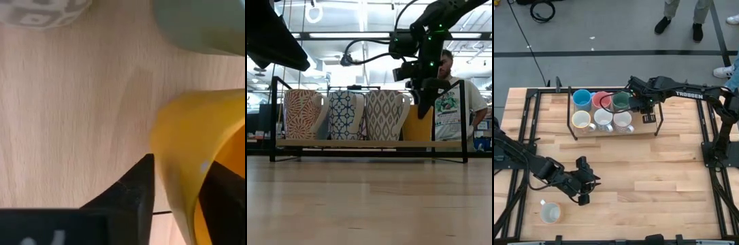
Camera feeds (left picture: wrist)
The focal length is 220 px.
checking depth order, the spot at (115, 33) or the spot at (240, 101) nearer the camera? Answer: The spot at (240, 101).
what depth is the spot at (198, 132) at Answer: 89 mm.
Find the depth of the spot at (8, 31). Answer: 146 mm.
100 mm — is the spot at (68, 106) closer than that to the camera? Answer: No.
how far away is the spot at (65, 54) from the camera in this shot Answer: 152 mm.
Need depth of the spot at (163, 87) from the camera. Answer: 166 mm.
